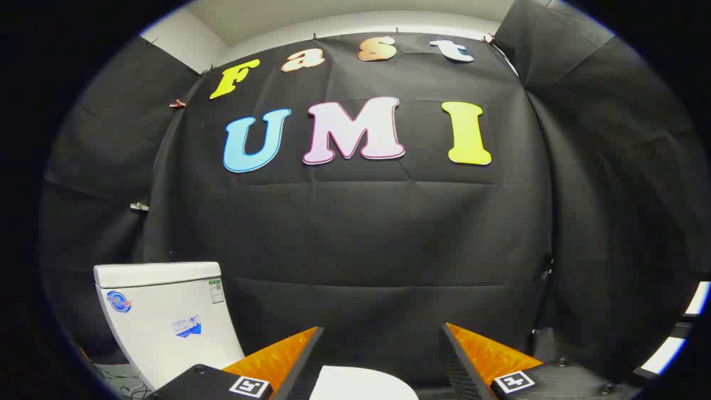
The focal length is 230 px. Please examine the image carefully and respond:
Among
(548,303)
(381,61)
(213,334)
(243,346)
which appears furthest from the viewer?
(381,61)

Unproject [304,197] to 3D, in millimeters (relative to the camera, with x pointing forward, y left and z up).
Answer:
(783, 178, 14)

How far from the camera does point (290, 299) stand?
71.9 centimetres

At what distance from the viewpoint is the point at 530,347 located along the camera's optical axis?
513 millimetres

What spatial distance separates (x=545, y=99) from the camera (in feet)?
1.852

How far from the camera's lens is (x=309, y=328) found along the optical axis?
0.688m

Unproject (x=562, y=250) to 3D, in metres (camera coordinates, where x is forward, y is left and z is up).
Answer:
(0.516, -0.690, -0.167)

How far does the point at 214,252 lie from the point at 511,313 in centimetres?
118.4

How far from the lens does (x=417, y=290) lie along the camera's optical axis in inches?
26.06

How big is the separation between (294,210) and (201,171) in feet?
1.847

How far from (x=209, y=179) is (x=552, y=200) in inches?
54.07

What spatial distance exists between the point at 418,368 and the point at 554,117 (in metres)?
1.187

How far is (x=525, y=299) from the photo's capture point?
0.571 metres

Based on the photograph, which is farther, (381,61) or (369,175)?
(381,61)

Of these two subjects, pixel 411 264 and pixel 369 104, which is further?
pixel 369 104

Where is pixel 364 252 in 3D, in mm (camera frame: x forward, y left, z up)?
(714, -26, -192)

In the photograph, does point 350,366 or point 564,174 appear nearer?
point 564,174

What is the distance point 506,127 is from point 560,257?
1.879ft

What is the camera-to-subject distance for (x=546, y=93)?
0.549 m

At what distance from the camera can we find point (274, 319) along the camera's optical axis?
71.2cm

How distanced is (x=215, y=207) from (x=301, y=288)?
52.4cm

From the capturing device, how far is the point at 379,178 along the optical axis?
29.59 inches

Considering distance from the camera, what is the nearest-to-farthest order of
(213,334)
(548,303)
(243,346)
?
(213,334)
(548,303)
(243,346)
